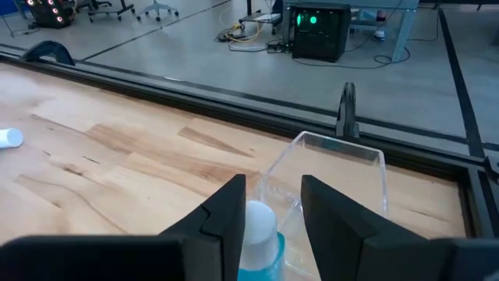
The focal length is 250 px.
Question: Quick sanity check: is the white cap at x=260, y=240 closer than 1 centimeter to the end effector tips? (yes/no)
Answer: no

